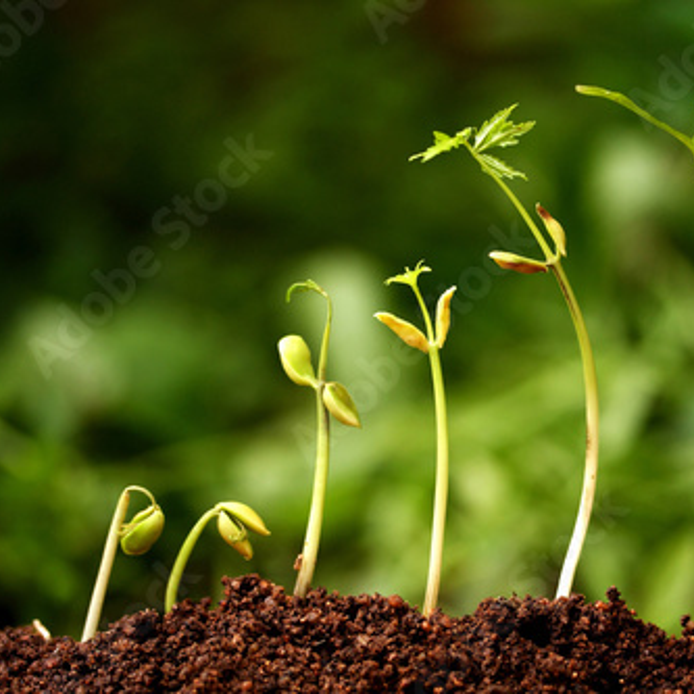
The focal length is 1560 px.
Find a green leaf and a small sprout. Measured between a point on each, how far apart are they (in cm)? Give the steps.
Green leaf: at (634, 109), depth ≈ 32.4 cm
Small sprout: at (532, 267), depth ≈ 32.6 cm
Difference across the image ≈ 3.9 cm
Depth difference = 32.6 - 32.4 = 0.2 cm
Straight-line distance = √(difference across the image² + depth difference²) = √(3.9² + 0.2²) = 3.9 cm
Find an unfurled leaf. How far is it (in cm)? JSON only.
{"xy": [442, 144], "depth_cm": 32.4}
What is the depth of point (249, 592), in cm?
34.1
